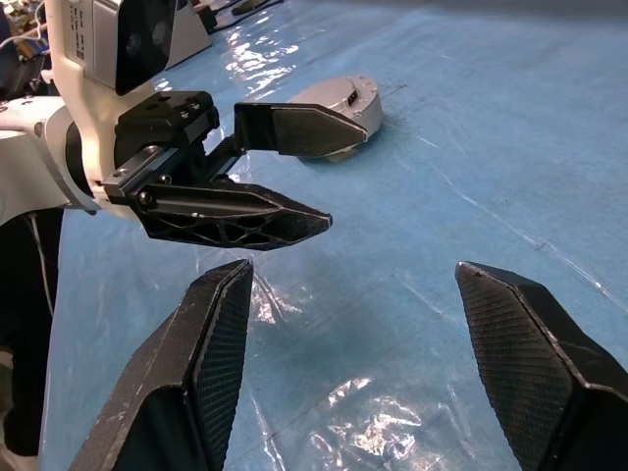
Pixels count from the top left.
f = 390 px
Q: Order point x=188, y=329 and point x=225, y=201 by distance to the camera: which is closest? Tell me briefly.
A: Pretty sure it's point x=188, y=329.
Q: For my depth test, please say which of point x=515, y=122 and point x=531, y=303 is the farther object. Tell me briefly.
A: Point x=515, y=122 is further away.
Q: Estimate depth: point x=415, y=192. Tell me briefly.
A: That's 0.274m.
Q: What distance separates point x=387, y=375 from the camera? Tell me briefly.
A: Maybe 0.188m.
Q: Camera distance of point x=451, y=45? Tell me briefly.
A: 0.434m from the camera.
